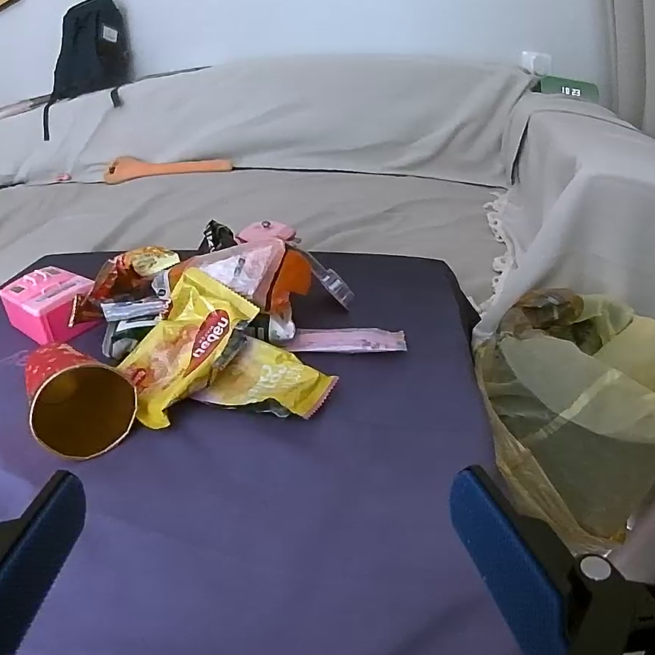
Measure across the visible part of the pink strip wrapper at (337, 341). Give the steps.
Actual size ~ 9.4 cm
Edge pixels: (291, 341), (405, 341)
Size in pixels = 405 - 291 = 114 px
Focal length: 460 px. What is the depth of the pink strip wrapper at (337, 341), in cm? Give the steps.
Depth = focal length * actual size / size in pixels = 460 * 9.4 / 114 = 37.9 cm
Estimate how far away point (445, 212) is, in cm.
73.3
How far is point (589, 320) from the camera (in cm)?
38.4
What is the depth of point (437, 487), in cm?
24.4
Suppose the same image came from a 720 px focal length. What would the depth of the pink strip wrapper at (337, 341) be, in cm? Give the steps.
Depth = focal length * actual size / size in pixels = 720 * 9.4 / 114 = 59.4 cm
